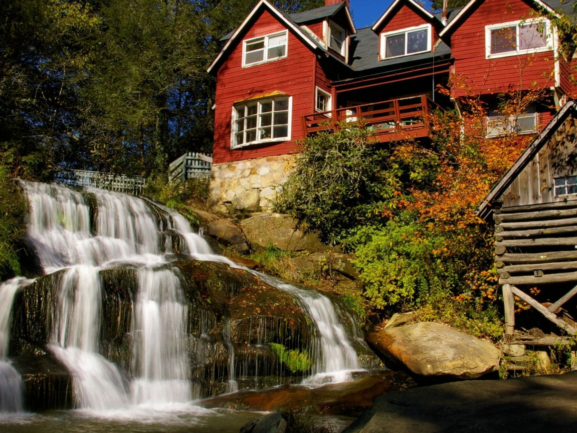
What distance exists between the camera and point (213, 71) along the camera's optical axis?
90.3ft

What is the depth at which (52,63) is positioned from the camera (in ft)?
88.6

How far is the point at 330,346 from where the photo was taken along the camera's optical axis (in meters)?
14.0

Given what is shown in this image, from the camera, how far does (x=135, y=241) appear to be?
1786cm

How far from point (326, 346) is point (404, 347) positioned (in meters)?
1.97

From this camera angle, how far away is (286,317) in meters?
13.6

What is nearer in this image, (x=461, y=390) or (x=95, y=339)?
(x=461, y=390)

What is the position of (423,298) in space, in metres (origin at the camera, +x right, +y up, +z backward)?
(3.89, -2.36, -16.43)

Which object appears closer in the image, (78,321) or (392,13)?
(78,321)

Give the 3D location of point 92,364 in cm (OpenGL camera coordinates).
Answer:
(-392, -294, -1147)

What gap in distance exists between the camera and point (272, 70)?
84.5ft

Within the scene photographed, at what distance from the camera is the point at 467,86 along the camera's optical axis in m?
22.1

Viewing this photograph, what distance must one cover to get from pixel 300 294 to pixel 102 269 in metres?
5.11

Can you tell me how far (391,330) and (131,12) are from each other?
2263cm

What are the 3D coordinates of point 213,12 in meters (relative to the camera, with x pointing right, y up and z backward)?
(-4.07, 11.09, -30.83)

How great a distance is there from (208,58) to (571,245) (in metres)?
21.1

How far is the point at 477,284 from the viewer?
51.6 feet

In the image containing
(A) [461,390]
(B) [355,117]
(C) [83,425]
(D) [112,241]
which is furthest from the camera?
(B) [355,117]

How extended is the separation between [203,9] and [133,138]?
9.03m

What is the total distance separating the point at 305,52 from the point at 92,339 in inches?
672

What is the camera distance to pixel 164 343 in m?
12.3

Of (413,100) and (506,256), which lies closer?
(506,256)

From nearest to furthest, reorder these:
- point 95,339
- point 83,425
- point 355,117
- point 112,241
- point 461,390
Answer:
point 461,390
point 83,425
point 95,339
point 112,241
point 355,117
